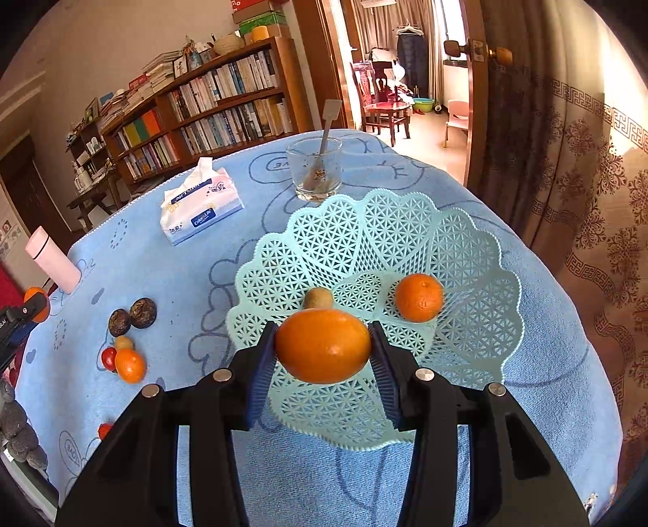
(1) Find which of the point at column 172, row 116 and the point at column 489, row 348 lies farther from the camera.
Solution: the point at column 172, row 116
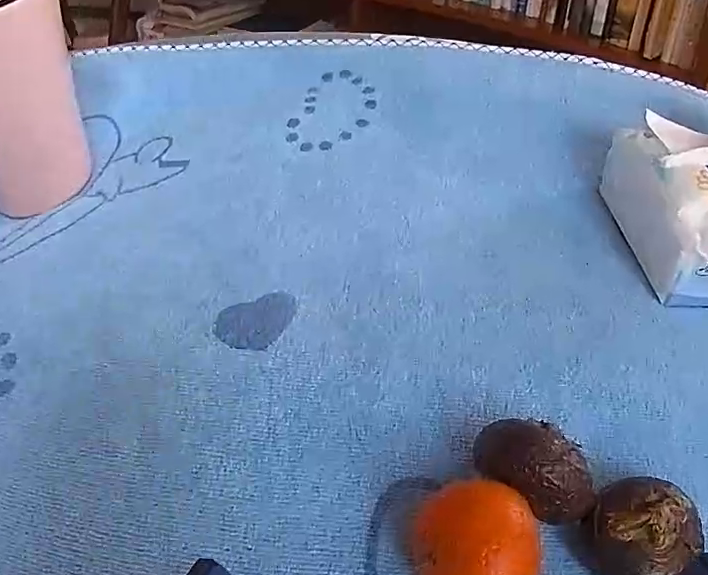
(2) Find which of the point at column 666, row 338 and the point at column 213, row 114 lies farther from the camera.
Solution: the point at column 213, row 114
